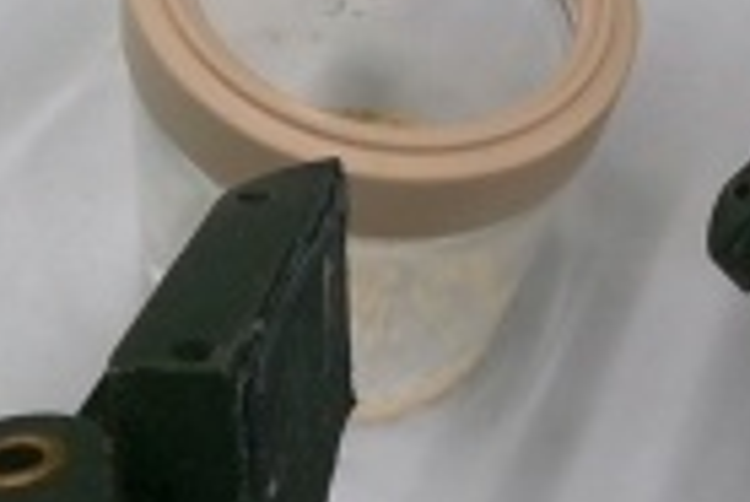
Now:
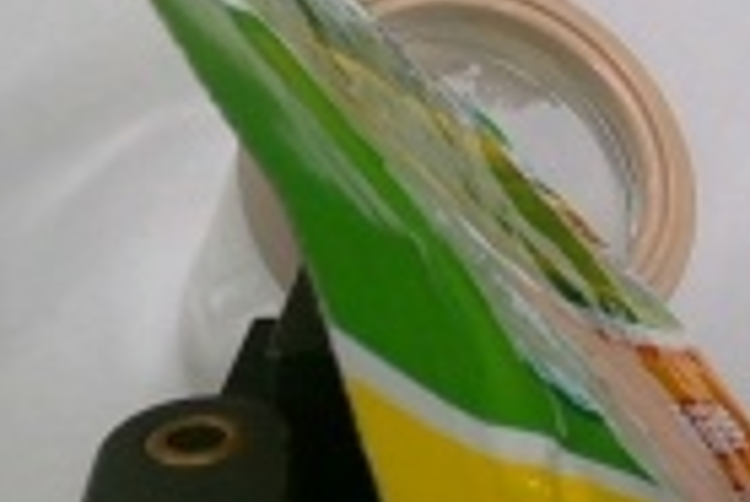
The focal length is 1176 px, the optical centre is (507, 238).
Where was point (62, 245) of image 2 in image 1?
[5, 224]
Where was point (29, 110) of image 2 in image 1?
out of view
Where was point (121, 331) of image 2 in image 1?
[82, 299]
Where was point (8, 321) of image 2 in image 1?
out of view
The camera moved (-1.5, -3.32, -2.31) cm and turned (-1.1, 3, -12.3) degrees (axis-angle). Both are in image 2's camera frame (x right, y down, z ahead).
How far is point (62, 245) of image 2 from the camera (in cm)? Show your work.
Match in image 1: (5, 224)
Lens distortion: small
Without the rotation = (5, 224) rotated by (1.1, -3, 12.3) degrees = (-52, 85)
Parallax in y = 85 − 245 = -160 px
Pixels from centre = 85 − 238 = -153 px
Depth = (focal length × move down − pixels from centre × move ahead) ÷ parallax = (1176 × (-3.32) − (-153) × (-2.31)) ÷ (-160) = (-3904.32 − 353.43) ÷ (-160) = -4257.75 ÷ (-160) = 26.6 cm
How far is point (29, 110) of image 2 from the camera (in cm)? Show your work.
Match in image 1: out of view, so can't triangulate
Estimated depth ≈ 27.5 cm
